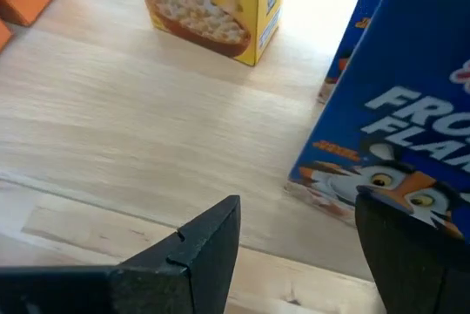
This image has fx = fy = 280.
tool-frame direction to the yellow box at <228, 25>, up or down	Up.
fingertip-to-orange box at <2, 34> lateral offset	Left 16 cm.
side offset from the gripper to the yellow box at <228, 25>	Left 4 cm.
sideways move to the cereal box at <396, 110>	Right 2 cm.
